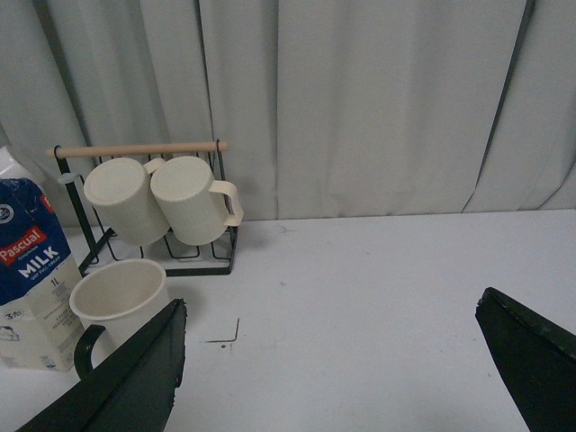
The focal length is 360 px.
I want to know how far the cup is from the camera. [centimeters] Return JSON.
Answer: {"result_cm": 41.3}
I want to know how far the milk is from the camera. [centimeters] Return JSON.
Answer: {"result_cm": 33.3}
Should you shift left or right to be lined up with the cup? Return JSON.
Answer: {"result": "left"}
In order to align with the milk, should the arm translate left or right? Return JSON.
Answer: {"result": "left"}
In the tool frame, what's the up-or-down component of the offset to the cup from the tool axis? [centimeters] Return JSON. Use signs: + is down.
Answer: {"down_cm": 21.9}
